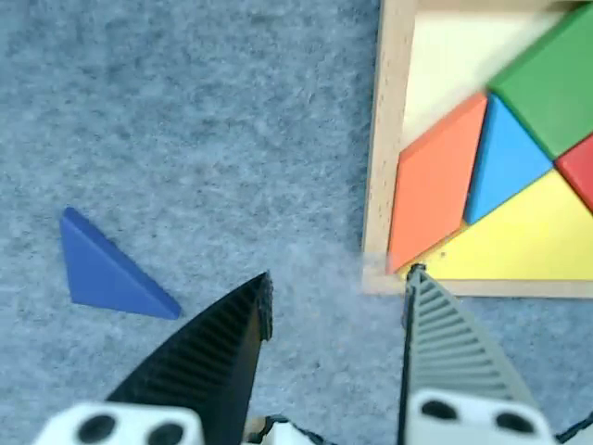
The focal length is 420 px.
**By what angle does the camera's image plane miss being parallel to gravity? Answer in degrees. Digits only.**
61

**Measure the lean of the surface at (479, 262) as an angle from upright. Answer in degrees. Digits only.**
87

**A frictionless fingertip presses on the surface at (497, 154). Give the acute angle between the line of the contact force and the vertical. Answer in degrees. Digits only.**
1

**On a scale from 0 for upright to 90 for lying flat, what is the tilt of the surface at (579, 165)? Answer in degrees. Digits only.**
87

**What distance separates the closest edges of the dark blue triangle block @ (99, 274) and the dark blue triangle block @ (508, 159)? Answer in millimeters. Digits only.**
128

